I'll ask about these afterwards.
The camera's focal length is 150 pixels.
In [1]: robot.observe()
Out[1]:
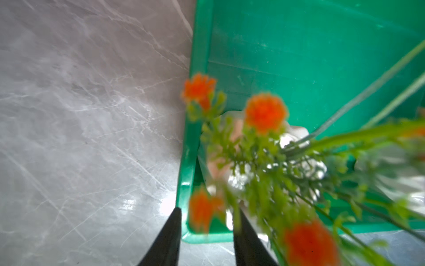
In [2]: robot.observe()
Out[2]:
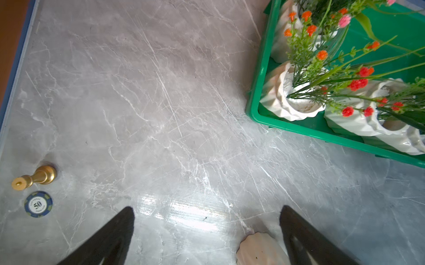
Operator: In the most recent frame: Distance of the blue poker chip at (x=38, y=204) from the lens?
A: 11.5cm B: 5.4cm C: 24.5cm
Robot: C
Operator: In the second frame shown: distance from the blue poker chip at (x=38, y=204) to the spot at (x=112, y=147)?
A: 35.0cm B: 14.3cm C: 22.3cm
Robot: B
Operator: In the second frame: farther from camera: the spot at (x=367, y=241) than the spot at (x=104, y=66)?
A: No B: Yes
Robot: B
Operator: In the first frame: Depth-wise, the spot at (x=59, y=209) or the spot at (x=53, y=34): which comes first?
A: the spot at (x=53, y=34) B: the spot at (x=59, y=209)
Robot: A
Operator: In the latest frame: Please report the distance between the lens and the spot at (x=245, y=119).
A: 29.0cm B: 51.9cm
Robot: A
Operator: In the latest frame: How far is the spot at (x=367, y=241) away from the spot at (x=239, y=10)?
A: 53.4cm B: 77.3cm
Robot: A
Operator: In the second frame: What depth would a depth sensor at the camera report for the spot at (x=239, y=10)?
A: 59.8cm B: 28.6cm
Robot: B
